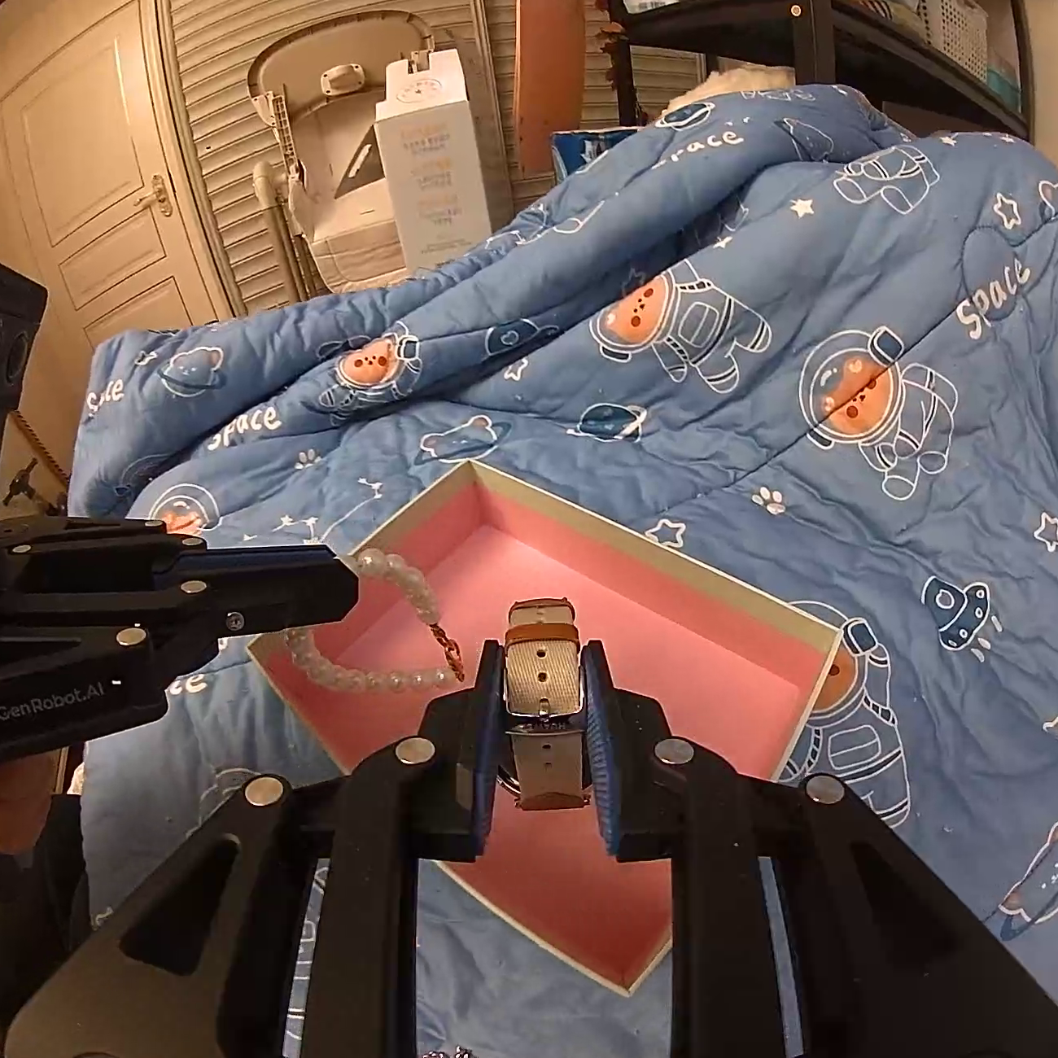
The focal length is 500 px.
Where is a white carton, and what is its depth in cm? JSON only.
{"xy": [421, 123], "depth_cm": 42.2}
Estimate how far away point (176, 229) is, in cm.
134.6
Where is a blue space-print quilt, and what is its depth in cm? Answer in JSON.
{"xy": [873, 373], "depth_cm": 23.2}
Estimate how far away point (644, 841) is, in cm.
6.5
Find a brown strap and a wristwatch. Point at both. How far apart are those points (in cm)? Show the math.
Brown strap: pixel (525, 633), depth ≈ 11.8 cm
Wristwatch: pixel (543, 674), depth ≈ 11.3 cm
Offset across the image ≈ 1.0 cm
Depth offset = 11.8 - 11.3 = 0.5 cm
Distance = √(offset across the image² + depth offset²) = √(1.0² + 0.5²) = 1.1 cm
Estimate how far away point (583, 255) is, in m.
0.305
